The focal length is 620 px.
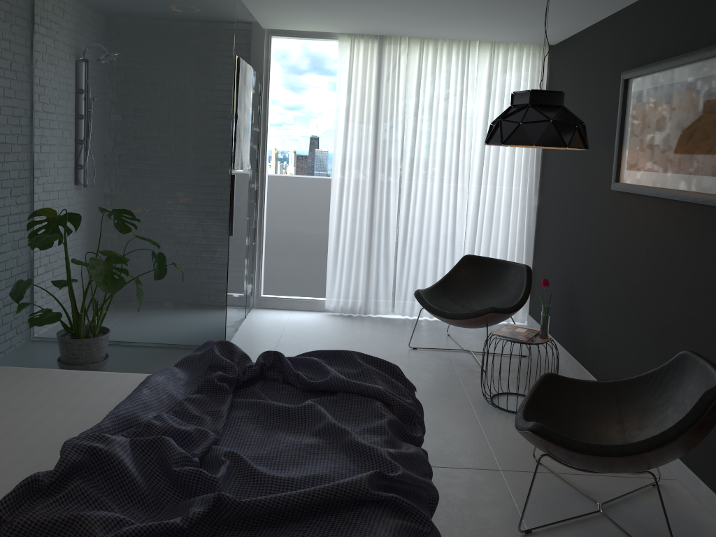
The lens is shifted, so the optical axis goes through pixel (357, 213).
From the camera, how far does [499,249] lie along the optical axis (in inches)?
220

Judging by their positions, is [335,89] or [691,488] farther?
[335,89]

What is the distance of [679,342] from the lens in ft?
9.94

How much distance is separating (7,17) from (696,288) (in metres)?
4.29

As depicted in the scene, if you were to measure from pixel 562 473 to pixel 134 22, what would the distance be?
381cm

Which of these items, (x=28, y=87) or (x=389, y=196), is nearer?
(x=28, y=87)

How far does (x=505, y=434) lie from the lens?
11.0 ft

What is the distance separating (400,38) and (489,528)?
156 inches

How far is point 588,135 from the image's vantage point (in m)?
4.39

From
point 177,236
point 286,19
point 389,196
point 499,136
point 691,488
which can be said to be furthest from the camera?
point 389,196

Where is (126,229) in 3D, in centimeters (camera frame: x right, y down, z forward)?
(-151, 11, 402)

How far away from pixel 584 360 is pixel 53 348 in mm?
3679

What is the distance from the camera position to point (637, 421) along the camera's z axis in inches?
109

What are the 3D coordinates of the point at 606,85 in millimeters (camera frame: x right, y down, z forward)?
(1654, -850, 4111)

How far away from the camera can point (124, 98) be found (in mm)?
4295

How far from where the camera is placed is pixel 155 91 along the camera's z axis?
14.1 ft

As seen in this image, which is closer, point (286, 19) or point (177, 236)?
point (177, 236)

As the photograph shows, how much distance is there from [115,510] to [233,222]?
117 inches

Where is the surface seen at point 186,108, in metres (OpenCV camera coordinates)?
(-1.20, -0.73, 4.30)

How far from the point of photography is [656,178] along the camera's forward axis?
132 inches

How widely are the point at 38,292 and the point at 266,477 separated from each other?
3.34 m

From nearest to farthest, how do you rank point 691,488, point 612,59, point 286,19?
point 691,488 → point 612,59 → point 286,19

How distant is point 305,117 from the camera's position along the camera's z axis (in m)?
5.55
